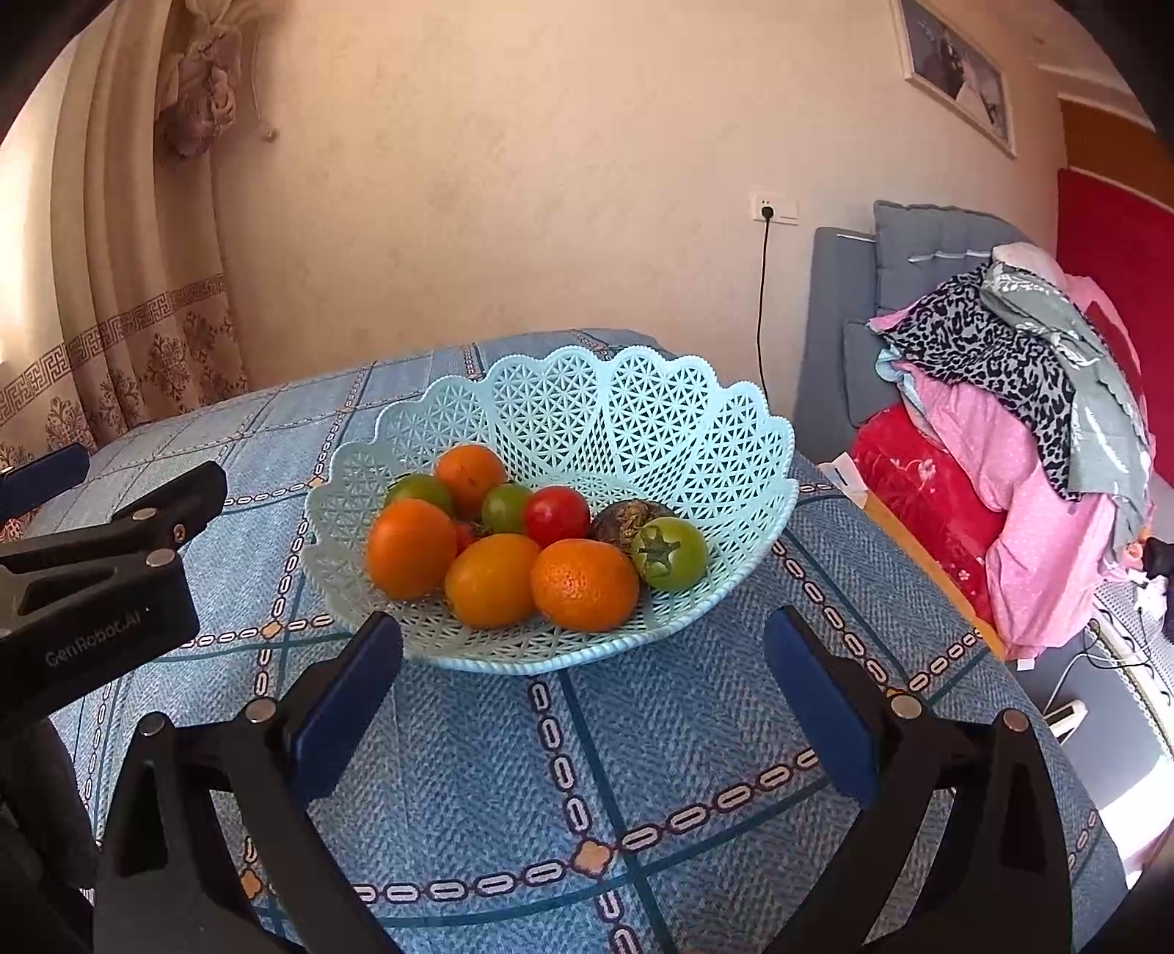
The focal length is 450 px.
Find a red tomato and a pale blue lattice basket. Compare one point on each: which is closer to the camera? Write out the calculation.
Red tomato: pixel (556, 511), depth ≈ 19.0 cm
Pale blue lattice basket: pixel (646, 425), depth ≈ 26.5 cm
Compare the depths: 19.0 < 26.5
Closer: red tomato
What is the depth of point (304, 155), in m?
0.73
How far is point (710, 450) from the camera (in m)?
0.23
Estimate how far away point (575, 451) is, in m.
0.28
